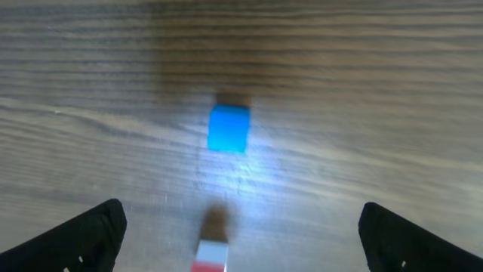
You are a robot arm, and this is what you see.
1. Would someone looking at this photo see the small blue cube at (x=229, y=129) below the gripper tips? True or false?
False.
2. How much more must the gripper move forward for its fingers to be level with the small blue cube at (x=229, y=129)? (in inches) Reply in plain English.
2.7 in.
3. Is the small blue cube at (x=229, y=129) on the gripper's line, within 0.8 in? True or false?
true
